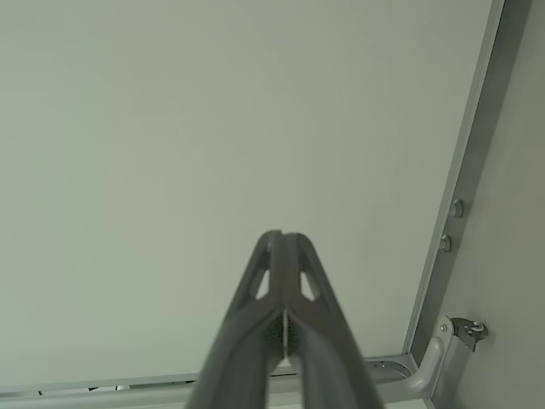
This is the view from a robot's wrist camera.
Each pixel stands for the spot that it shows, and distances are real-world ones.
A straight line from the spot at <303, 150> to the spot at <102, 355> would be 0.67 metres long.
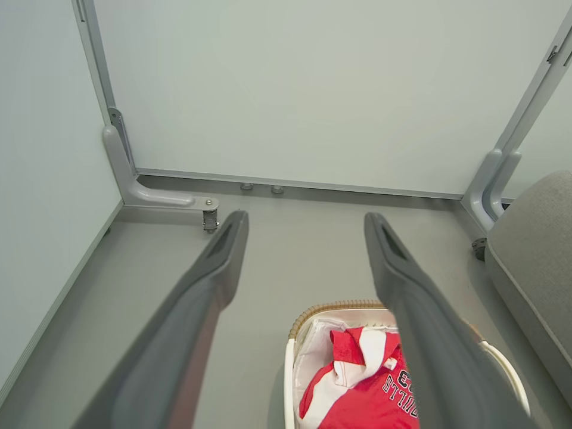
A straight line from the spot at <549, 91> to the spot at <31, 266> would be 1.16 metres long.
